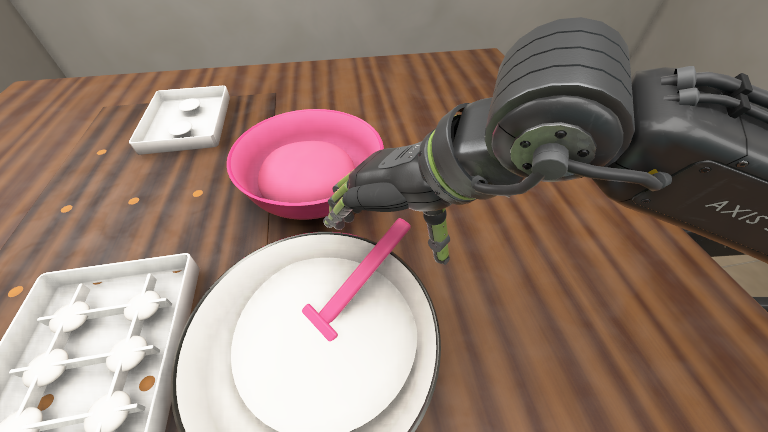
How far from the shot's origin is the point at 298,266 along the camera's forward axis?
41.5 centimetres

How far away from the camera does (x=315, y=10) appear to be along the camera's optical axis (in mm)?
1621

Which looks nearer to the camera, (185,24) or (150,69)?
(185,24)

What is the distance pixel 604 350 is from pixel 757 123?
0.32m

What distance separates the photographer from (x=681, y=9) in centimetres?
183.1

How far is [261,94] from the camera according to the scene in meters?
0.77

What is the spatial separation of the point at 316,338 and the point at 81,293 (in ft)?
1.02

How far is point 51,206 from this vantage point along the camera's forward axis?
1.730 ft

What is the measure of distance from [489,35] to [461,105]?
78.95 inches

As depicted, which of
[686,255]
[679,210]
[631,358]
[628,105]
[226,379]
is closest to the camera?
[628,105]

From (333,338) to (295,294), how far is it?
7.4cm

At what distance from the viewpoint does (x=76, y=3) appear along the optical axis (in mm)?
1430

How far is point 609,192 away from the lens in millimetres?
183

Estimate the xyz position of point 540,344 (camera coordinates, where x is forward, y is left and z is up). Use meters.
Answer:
(0.391, -0.189, -0.155)

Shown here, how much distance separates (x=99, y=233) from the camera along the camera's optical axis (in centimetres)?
49.2

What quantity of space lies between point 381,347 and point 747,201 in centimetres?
30.2

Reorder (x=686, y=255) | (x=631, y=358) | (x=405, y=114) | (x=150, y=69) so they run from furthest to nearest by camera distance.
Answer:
(x=150, y=69)
(x=405, y=114)
(x=686, y=255)
(x=631, y=358)

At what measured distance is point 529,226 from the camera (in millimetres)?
514

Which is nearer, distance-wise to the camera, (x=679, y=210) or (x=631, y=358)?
(x=679, y=210)

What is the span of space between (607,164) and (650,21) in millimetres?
2663

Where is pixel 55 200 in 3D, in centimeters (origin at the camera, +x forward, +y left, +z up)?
(53.6, 54.4, 2.6)

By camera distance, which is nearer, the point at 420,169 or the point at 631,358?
the point at 420,169

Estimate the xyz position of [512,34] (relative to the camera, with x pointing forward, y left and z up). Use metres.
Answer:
(1.898, -0.752, 1.063)
